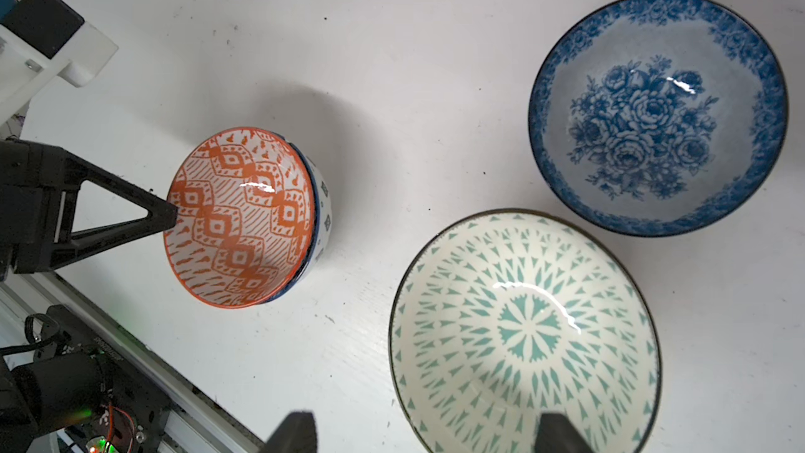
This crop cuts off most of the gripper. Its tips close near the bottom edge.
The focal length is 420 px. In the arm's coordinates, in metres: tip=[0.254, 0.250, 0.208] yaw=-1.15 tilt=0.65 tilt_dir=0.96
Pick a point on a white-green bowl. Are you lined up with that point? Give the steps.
White-green bowl: pixel (519, 330)
Where the gripper would land if lowered straight down: (515, 319)
Gap right in the picture ~ 0.002 m
Gap up in the picture ~ -0.005 m
Picture right, in the arm's axes = (cos(yaw), sin(yaw)) = (cos(-1.15), sin(-1.15)) = (0.408, -0.913)
Picture up, in the arm's axes = (-sin(yaw), cos(yaw)) = (0.913, 0.408)
Move = gap right * picture right + gap up * picture up = 0.002 * (0.408, -0.913) + (-0.005) * (0.913, 0.408) = (-0.004, -0.004) m
Target = tip + move = (0.254, 0.250) + (-0.004, -0.004) = (0.250, 0.246) m
Distance to move = sqrt((-0.004)**2 + (-0.004)**2) = 0.006 m
Lined up (within 0.02 m)? 0.006 < 0.02, so yes
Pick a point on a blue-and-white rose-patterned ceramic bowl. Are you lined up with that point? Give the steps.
Blue-and-white rose-patterned ceramic bowl: pixel (661, 93)
Where the gripper would land if lowered straight down: (515, 319)
Gap right in the picture ~ 0.081 m
Gap up in the picture ~ 0.122 m
Picture right, in the arm's axes = (cos(yaw), sin(yaw)) = (cos(-1.15), sin(-1.15)) = (0.408, -0.913)
Picture up, in the arm's axes = (-sin(yaw), cos(yaw)) = (0.913, 0.408)
Move = gap right * picture right + gap up * picture up = 0.081 * (0.408, -0.913) + 0.122 * (0.913, 0.408) = (0.144, -0.024) m
Target = tip + move = (0.254, 0.250) + (0.144, -0.024) = (0.398, 0.226) m
Distance to move = sqrt(0.144**2 + (-0.024)**2) = 0.146 m
Lined up (within 0.02 m)? 0.146 >= 0.02, so no
